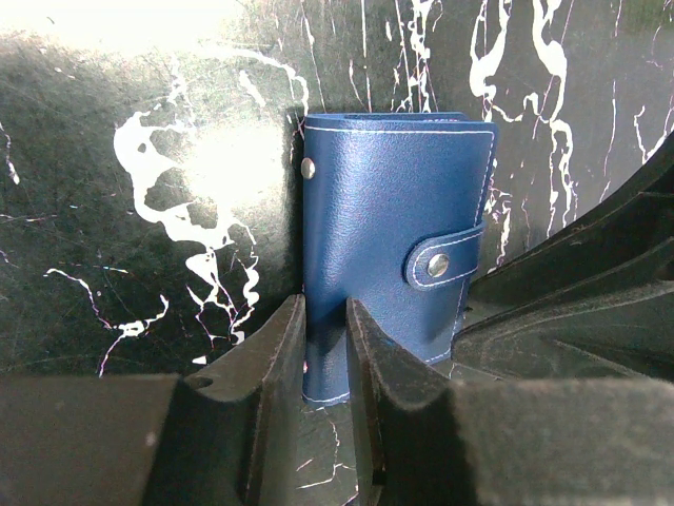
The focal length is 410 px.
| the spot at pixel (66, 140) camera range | 98 mm. |
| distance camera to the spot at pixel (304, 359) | 152 mm. |
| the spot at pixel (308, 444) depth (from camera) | 180 mm. |
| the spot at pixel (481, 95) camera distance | 167 mm. |
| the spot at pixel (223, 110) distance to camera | 115 mm. |
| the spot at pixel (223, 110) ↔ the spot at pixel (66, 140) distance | 40 mm. |
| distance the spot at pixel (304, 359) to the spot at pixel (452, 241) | 70 mm. |
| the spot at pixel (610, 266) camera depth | 158 mm. |
